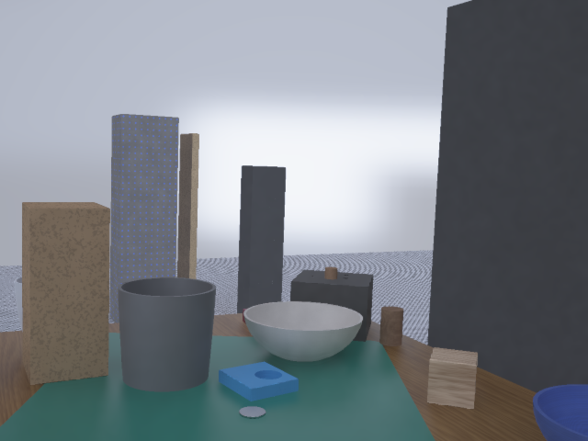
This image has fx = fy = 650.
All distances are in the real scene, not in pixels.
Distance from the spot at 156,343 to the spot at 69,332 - 92 mm
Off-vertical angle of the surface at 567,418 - 37°
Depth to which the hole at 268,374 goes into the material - 8 mm
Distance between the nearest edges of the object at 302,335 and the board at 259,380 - 25 mm
